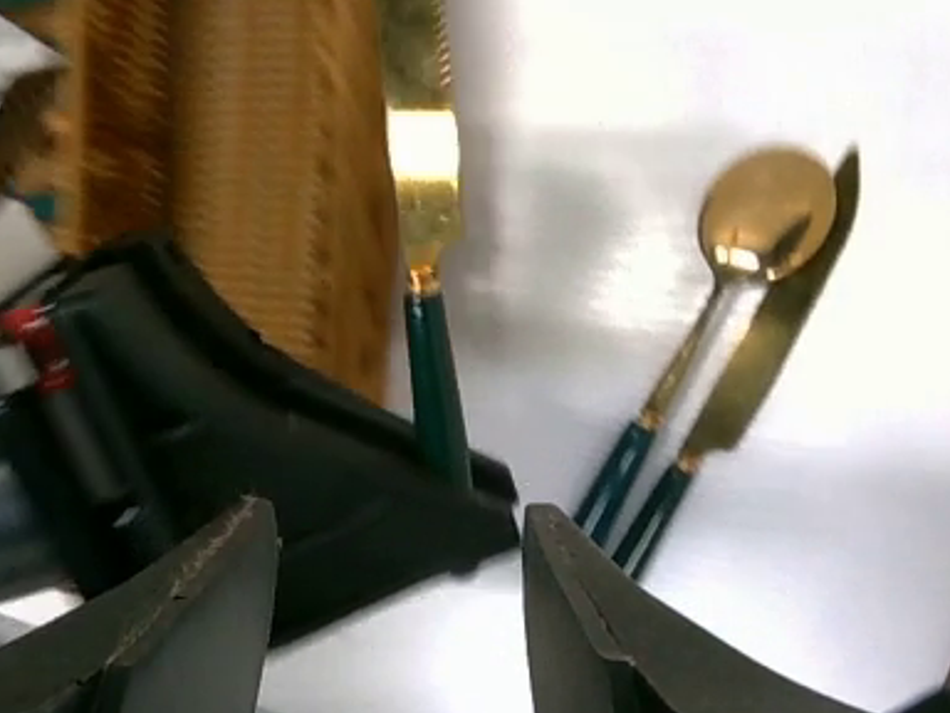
The gold knife at (424, 142) sits, compared with the spoon at (765, 221), to the left in the photo.
In this shot, the vertical image direction of the teal utensil handle at (599, 508) with respect to the gold knife at (424, 142) is down.
to line up with the gripper, the teal utensil handle at (599, 508) should go in the frame to the left.
Along the image's vertical axis, the spoon at (765, 221) is displaced from the teal utensil handle at (599, 508) in this direction: up.
Pushing the gold knife at (424, 142) to the spoon at (765, 221) moves it, in depth from the camera, farther
In distance from the camera, the teal utensil handle at (599, 508) compared with the gold knife at (424, 142) is farther.
